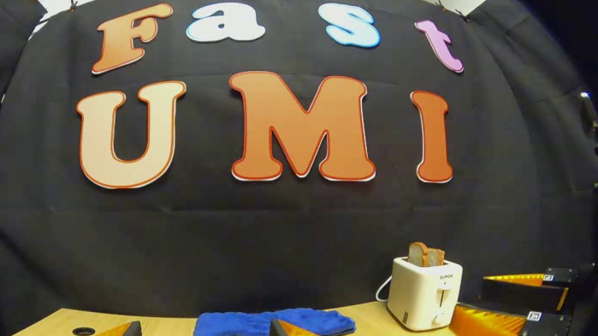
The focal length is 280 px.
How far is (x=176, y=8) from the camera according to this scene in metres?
0.676

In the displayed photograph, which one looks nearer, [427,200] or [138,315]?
[138,315]

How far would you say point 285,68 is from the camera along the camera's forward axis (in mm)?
697

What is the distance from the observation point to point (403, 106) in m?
0.806

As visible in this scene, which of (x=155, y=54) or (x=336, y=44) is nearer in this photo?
(x=155, y=54)

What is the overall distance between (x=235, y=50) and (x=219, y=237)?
0.559m

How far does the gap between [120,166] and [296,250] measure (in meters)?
0.483

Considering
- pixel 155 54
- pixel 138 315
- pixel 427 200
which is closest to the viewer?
pixel 138 315

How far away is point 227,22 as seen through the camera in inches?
27.59

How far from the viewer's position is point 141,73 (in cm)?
60.9

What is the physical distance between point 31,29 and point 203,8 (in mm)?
758

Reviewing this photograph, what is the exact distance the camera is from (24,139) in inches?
18.58

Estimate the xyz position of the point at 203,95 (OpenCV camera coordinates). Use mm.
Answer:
(-220, -210, 626)

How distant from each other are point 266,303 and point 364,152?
1.622 feet

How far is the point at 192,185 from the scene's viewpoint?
1.894 feet

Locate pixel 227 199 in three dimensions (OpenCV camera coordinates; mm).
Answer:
(-159, 80, 595)

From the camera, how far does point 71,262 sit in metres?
0.461

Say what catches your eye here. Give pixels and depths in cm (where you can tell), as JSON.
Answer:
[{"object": "white toaster", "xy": [425, 292], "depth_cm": 49.4}, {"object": "folded blue cloth", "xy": [265, 325]}]
